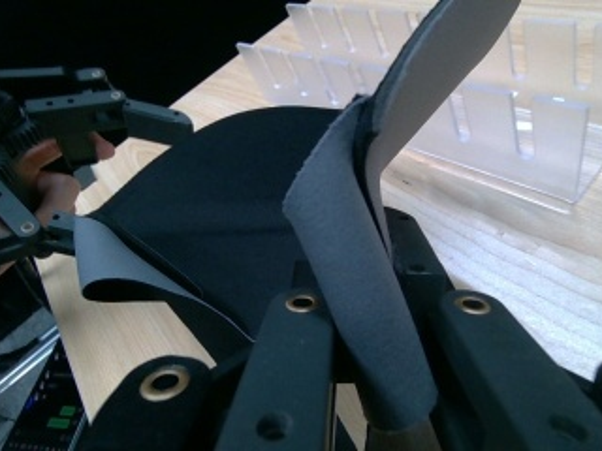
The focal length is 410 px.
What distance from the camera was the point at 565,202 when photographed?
217 millimetres

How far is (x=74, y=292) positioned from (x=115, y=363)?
0.10 metres

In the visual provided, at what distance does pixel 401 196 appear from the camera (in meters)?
0.27

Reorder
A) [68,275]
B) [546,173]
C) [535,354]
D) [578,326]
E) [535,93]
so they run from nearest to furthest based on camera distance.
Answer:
[535,354]
[578,326]
[546,173]
[535,93]
[68,275]

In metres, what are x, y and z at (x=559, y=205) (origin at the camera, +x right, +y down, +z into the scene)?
(0.145, -0.011, 0.217)

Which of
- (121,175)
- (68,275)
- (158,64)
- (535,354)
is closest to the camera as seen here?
(535,354)

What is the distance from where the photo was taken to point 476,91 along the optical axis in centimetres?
20.2

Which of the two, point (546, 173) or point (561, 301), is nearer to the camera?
point (561, 301)

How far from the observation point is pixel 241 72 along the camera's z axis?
0.48m

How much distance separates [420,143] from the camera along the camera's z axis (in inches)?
10.89

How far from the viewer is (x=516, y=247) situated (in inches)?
8.38

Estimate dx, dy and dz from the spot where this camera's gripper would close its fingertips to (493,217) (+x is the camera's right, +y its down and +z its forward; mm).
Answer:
(97, -9, 120)

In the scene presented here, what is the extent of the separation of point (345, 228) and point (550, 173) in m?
0.20

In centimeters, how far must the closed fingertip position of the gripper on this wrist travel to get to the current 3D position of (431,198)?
16.3

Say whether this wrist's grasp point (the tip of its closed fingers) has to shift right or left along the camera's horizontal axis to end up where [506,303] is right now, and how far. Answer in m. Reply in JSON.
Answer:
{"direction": "right", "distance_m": 0.087}

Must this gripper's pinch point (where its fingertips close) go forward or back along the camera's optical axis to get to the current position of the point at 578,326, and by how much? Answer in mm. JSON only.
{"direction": "forward", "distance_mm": 68}

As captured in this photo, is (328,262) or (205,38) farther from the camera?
(205,38)

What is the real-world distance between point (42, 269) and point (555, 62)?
431 mm

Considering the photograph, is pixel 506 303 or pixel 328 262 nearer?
pixel 328 262

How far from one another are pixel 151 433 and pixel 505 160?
0.23 metres

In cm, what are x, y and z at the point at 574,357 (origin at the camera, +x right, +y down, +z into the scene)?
(12.1, 5.9, 17.0)

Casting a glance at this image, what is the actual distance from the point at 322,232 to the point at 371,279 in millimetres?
11

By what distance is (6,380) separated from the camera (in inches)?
58.80

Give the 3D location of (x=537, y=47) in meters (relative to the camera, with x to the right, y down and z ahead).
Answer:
(0.140, -0.105, 0.230)

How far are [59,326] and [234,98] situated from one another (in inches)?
10.78

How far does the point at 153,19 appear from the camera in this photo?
2.192 ft

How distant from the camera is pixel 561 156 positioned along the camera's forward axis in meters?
0.20
